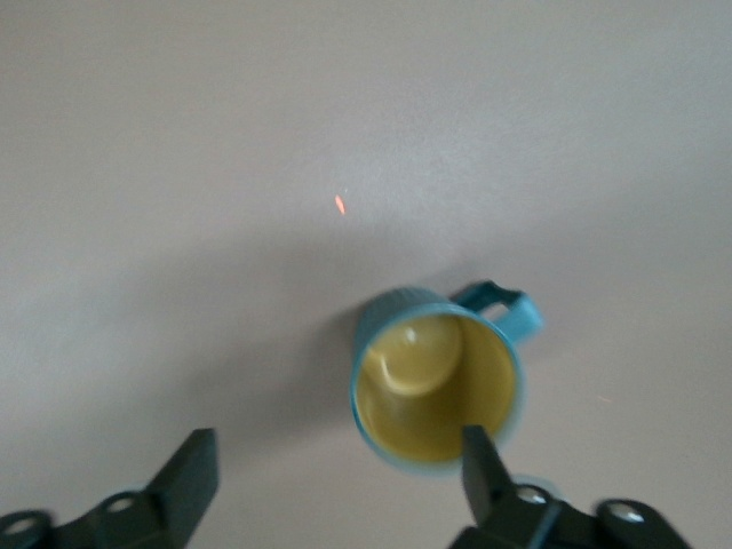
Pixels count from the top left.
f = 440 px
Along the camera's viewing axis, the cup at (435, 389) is 30.1 cm out.
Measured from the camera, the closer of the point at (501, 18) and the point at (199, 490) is the point at (199, 490).
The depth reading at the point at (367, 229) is 29.6 cm.
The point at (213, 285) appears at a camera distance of 29.7 cm.
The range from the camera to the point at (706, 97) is 29.4 cm.
